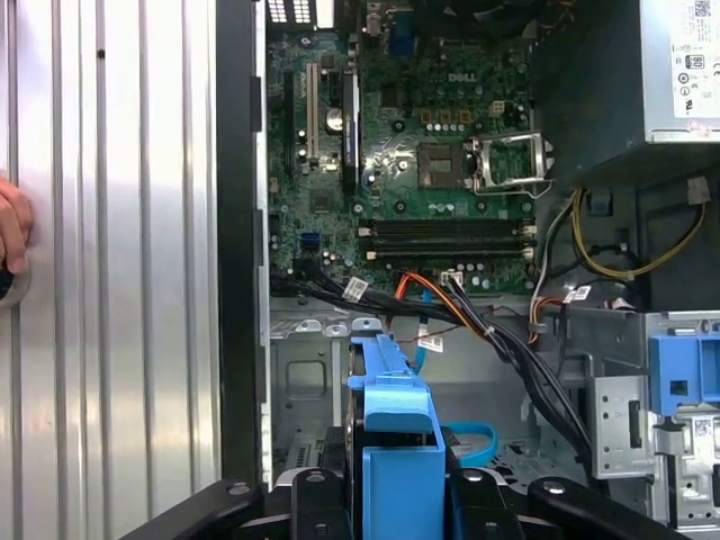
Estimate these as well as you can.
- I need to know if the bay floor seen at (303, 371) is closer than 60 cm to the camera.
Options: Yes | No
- Yes
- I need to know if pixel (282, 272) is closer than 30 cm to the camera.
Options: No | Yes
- No
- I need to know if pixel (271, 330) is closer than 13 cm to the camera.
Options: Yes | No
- No
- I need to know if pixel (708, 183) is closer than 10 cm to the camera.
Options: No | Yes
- No
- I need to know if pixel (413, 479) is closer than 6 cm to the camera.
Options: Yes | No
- No
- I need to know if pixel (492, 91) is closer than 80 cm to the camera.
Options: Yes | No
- Yes
